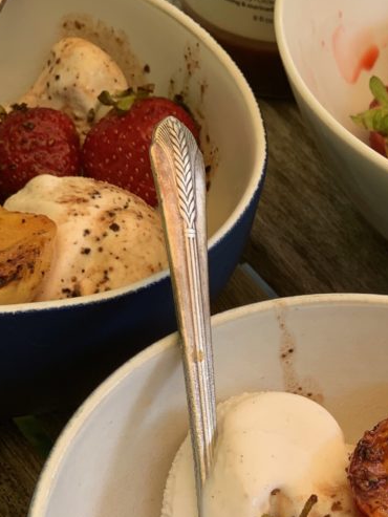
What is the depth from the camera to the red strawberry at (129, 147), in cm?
35.8
